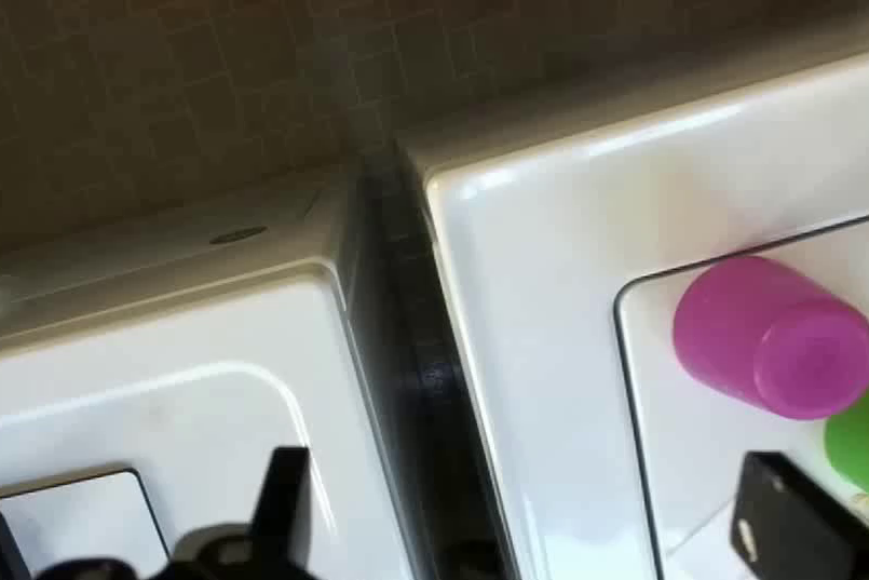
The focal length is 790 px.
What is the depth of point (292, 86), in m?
1.278
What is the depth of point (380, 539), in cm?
47.9
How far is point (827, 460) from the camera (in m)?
0.458
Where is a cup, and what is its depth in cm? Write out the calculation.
Pixel: (775, 341)
Edges: (748, 402), (803, 275)
Size in the image = √((803 - 748)² + (402 - 275)²) = 138 px
True size ≈ 6.6 cm
Depth = focal length × true size / size in the image = 790 × 6.6 / 138 = 37.8 cm
